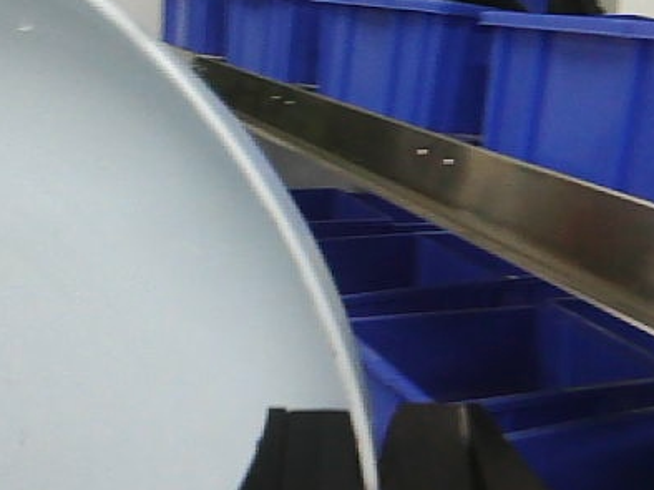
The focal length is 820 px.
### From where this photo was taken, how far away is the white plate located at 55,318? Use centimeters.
15.2 centimeters

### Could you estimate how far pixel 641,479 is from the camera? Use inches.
55.1 inches

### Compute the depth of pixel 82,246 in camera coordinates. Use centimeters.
14.8 centimeters

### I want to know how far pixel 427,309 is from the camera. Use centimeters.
184.6 centimeters

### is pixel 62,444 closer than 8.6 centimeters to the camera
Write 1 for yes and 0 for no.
0

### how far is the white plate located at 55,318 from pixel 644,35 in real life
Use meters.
0.700 meters

